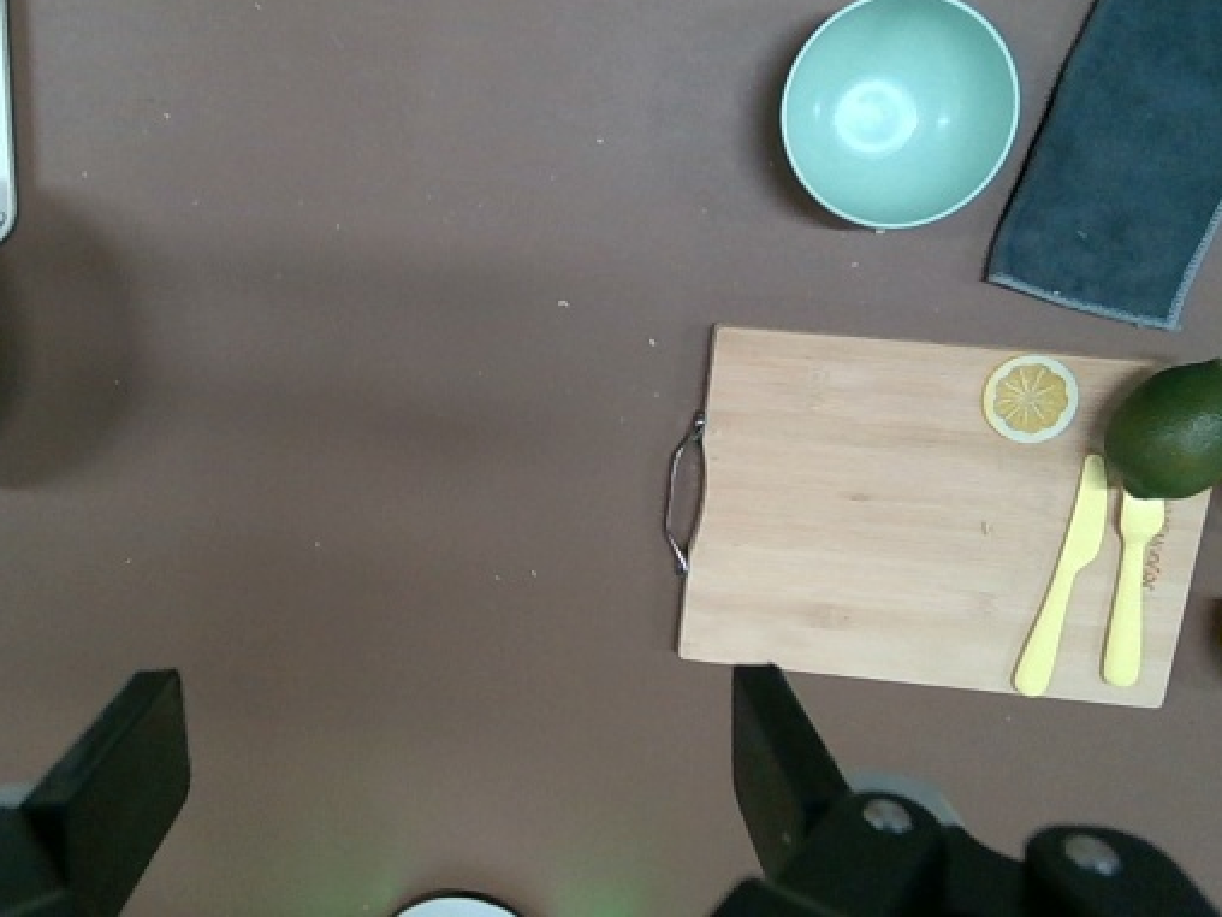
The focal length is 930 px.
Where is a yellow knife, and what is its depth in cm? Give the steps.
Position in the image: (1086, 525)
Edges: (1029, 695), (1103, 469)
Apparent size = sqrt((1103 - 1029)**2 + (695 - 469)**2) = 238 px
Physical size ~ 16.3 cm
Depth = focal length * physical size / apparent size = 930 * 16.3 / 238 = 63.7 cm
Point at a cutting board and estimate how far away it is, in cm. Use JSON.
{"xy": [879, 537], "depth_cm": 61.7}
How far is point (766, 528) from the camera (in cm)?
62.3
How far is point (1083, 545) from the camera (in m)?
0.605
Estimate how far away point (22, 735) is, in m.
0.718
